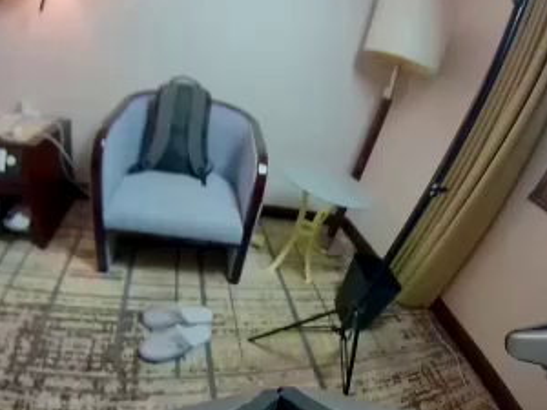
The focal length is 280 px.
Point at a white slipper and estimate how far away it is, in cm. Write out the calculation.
Position in the image: (168, 343)
Edge pixels: (139, 354), (210, 330)
Size in the image = √((210 − 139)² + (354 − 330)²) = 75 px
Physical size ≈ 29.0 cm
Distance = focal length × physical size ÷ size in the image = 280 × 29.0 ÷ 75 = 108.3 cm
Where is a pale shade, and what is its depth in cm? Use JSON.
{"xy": [407, 26], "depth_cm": 103.7}
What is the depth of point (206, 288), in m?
1.306
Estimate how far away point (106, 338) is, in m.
0.939
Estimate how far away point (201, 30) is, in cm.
117.7
